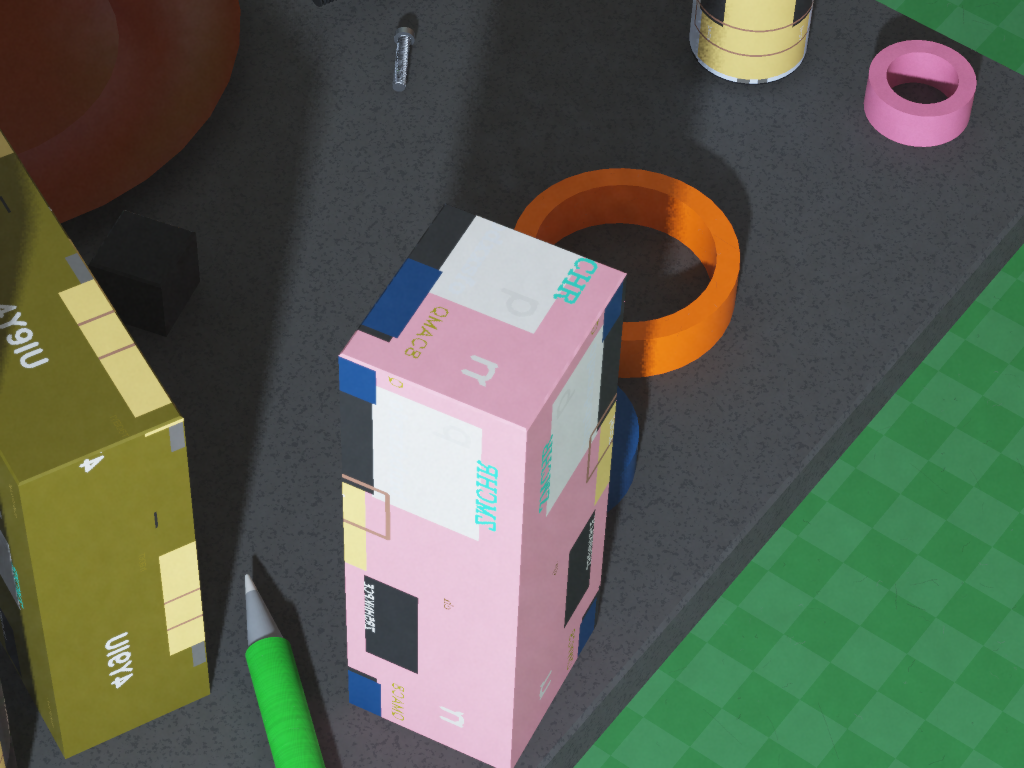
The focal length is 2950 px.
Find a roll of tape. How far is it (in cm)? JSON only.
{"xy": [913, 115], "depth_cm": 128.6}
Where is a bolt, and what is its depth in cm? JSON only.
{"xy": [402, 56], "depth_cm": 131.7}
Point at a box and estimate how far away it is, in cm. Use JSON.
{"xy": [477, 481], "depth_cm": 96.5}
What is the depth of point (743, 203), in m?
1.276
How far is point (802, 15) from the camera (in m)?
1.295
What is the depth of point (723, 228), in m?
1.235
